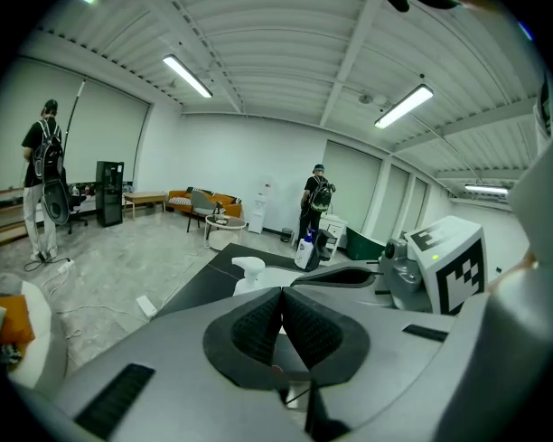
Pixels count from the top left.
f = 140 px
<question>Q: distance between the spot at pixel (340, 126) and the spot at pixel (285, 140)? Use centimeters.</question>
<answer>139.1 centimeters.</answer>
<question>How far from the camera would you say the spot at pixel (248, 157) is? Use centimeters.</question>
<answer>318.1 centimeters.</answer>
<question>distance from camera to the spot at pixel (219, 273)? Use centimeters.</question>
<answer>41.4 centimeters.</answer>
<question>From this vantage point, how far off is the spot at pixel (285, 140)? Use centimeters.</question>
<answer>304.3 centimeters.</answer>
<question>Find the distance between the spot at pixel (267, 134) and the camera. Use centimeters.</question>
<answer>304.2 centimeters.</answer>
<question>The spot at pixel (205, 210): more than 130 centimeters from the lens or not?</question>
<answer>Yes.</answer>
